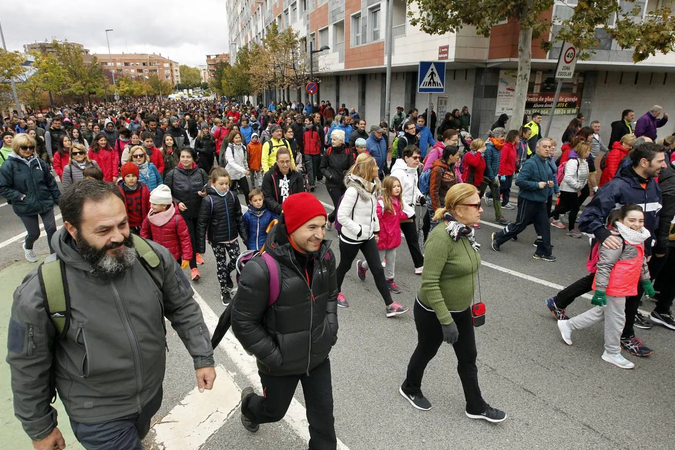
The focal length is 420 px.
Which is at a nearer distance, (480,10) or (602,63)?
(480,10)

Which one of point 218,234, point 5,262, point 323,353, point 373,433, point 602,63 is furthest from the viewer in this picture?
point 602,63

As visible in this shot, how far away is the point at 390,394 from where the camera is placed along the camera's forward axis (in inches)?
143

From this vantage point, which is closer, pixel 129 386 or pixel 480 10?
pixel 129 386

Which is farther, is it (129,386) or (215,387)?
(215,387)

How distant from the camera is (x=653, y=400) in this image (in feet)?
11.6

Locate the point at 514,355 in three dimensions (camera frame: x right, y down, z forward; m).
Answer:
(1.76, 1.30, 4.19)

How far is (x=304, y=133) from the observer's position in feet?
39.2

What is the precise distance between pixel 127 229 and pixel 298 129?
11115 mm

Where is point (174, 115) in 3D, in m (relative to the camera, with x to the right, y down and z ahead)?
(-9.09, -6.10, 23.75)

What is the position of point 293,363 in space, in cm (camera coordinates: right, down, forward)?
(-26, 83, 255)

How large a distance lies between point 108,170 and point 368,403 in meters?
7.57

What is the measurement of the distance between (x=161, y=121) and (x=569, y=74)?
1333cm

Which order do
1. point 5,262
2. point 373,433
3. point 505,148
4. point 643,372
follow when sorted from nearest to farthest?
point 373,433, point 643,372, point 5,262, point 505,148

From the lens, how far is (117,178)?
853 centimetres

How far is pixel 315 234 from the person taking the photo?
2.47 m

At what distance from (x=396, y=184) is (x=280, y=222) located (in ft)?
9.97

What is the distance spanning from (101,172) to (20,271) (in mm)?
2463

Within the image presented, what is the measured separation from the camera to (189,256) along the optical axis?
5.11 metres

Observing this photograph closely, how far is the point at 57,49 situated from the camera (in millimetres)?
44554

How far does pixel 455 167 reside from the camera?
21.8ft

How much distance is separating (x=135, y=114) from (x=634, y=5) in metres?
23.0

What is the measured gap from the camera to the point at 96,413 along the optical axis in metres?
2.02
